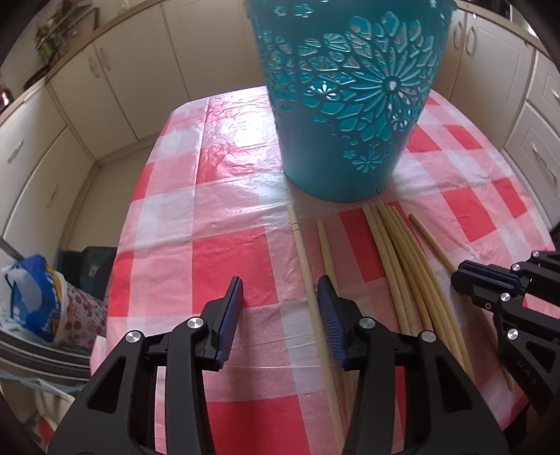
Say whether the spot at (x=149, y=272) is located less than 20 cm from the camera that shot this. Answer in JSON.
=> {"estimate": true}
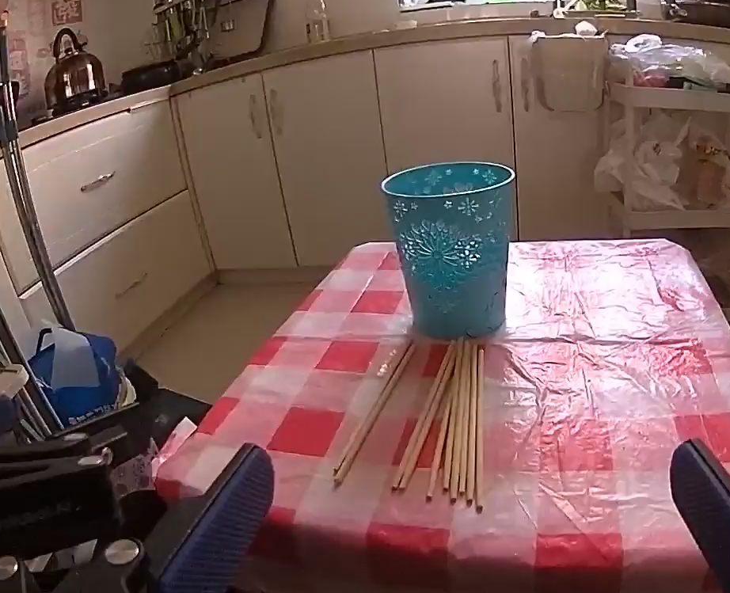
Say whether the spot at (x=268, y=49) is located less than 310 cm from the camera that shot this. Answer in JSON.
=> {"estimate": true}
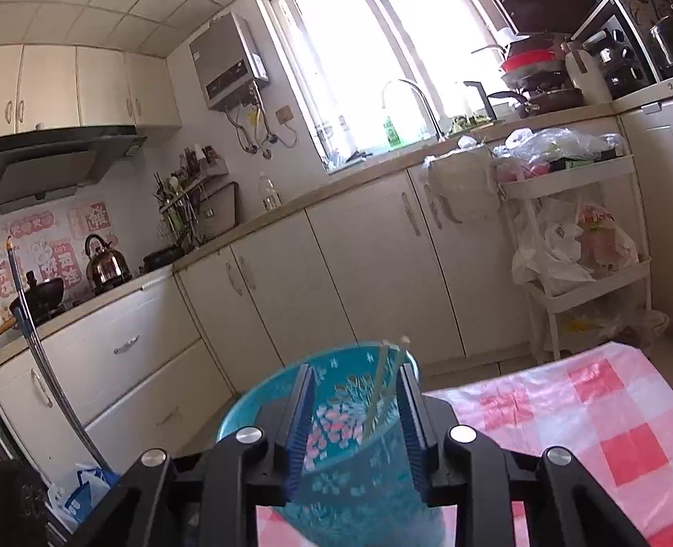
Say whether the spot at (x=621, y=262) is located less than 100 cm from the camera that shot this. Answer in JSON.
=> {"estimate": true}
